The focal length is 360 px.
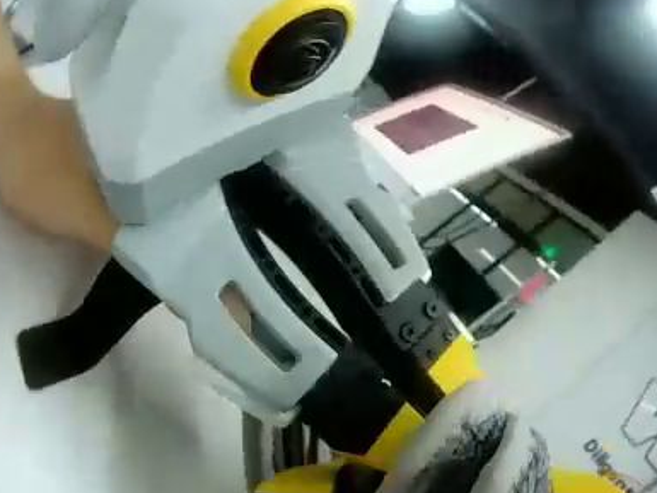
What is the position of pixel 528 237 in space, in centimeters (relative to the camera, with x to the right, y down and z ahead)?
(204.6, -13.7, 334.1)

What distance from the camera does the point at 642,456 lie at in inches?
53.80

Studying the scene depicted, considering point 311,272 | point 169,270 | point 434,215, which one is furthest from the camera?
point 434,215

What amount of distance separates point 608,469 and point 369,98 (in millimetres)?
5379

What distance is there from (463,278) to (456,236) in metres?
1.05

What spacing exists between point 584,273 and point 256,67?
9.493 feet

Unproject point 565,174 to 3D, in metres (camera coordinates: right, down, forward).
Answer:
(2.338, -0.831, 3.066)

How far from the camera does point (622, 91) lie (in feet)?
1.13

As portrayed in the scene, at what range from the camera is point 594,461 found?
1.60m

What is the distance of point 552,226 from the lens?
10.540 ft

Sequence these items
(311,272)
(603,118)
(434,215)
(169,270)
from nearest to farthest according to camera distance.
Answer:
1. (169,270)
2. (311,272)
3. (603,118)
4. (434,215)

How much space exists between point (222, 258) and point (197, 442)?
9.0 centimetres

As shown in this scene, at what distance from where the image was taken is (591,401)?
6.051ft

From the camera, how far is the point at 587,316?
2.04m

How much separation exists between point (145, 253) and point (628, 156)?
0.52 metres

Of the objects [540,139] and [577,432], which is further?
[577,432]

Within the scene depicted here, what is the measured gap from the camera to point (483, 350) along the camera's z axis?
244.1 centimetres

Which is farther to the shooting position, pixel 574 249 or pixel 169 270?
pixel 574 249

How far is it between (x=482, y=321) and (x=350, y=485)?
2.77 metres

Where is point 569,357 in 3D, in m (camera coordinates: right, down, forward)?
(1.630, 0.744, 1.987)

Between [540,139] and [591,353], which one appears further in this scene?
[591,353]

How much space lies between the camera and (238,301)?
0.09 m

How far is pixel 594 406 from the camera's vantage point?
1809 mm
